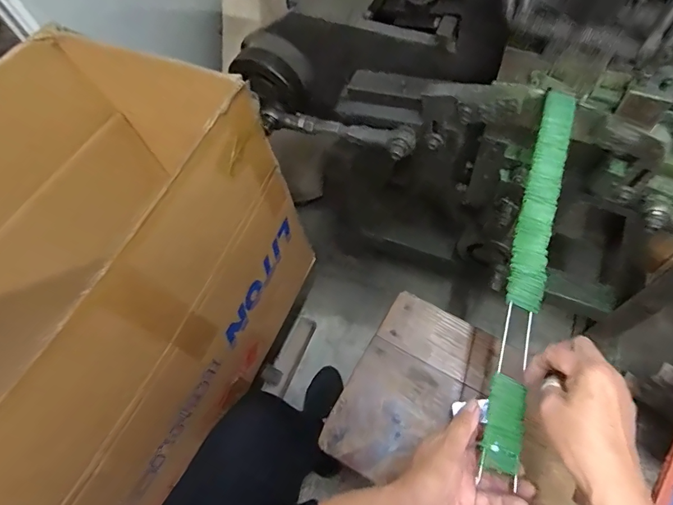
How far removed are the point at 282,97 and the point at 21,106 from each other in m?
0.362

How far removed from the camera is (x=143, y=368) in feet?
1.631

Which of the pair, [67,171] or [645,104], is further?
[67,171]

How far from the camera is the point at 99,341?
1.393ft

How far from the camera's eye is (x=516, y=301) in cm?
41.9

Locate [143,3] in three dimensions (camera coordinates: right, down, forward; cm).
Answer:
(-40.6, -54.2, 97.0)

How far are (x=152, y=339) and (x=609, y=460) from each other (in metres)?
0.451

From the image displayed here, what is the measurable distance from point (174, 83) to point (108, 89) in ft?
0.335

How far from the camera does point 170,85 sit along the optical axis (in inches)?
29.71

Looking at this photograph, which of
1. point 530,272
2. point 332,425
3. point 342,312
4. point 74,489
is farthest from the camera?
point 342,312

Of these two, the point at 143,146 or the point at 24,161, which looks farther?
the point at 143,146

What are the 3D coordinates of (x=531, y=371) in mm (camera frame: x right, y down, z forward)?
(177, 107, 355)

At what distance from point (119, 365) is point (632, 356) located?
4.449ft

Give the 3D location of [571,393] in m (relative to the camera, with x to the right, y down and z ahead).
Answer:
(0.181, 0.107, 0.297)

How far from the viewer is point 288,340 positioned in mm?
1063

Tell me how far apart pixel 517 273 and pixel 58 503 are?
516 mm

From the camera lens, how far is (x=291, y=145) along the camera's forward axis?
3.809 ft

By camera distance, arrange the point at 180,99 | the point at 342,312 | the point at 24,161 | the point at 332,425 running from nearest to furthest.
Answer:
1. the point at 332,425
2. the point at 24,161
3. the point at 180,99
4. the point at 342,312

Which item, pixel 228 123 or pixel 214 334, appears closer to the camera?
pixel 228 123

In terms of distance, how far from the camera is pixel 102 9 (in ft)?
3.028

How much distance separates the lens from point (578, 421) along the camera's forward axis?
0.284 m

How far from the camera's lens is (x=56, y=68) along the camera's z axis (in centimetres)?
63.5

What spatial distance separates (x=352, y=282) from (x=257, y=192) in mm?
593
